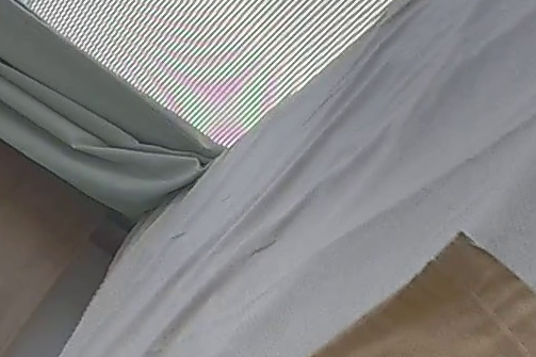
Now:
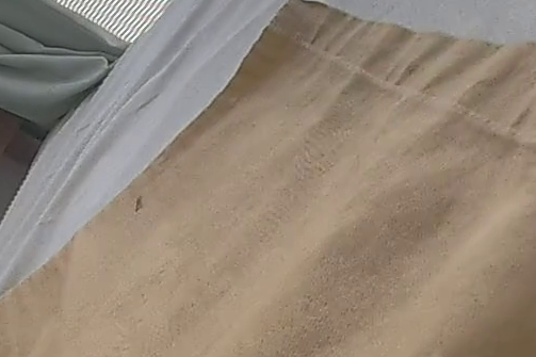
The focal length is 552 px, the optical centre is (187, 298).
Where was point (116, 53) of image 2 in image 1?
[209, 157]
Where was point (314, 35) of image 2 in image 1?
[482, 288]
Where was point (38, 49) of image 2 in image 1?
[132, 145]
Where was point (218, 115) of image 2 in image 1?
[372, 332]
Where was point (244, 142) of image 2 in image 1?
out of view
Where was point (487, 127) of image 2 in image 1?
out of view
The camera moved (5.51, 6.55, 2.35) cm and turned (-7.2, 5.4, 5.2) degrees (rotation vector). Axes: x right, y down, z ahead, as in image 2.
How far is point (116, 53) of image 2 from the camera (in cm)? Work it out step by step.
Match in image 1: (209, 157)
Lens distortion: too large to triangulate
Depth: about 116.6 cm
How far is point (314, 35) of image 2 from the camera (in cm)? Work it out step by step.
Match in image 1: (482, 288)
Lens distortion: too large to triangulate
Depth: about 22.7 cm
